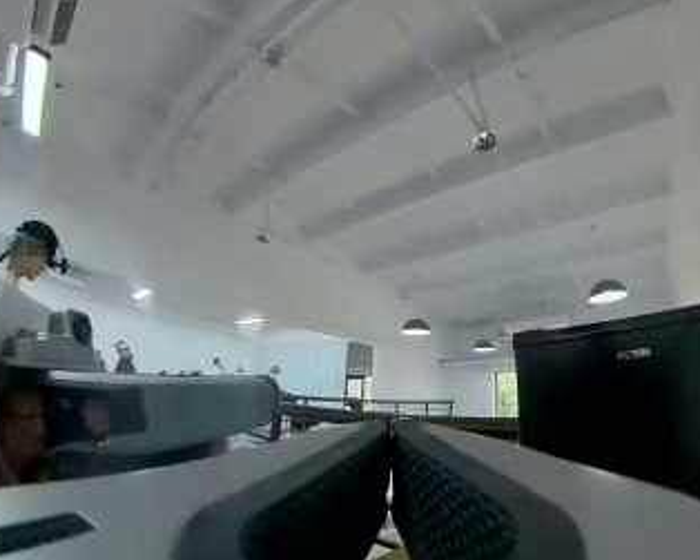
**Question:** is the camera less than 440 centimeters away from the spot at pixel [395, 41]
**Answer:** yes

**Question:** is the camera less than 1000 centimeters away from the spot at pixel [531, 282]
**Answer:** yes

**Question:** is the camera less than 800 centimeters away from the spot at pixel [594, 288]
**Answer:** yes

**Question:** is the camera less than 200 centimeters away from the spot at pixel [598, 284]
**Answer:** no

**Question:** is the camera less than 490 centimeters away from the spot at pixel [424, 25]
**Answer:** yes

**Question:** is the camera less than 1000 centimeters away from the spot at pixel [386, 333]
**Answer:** yes

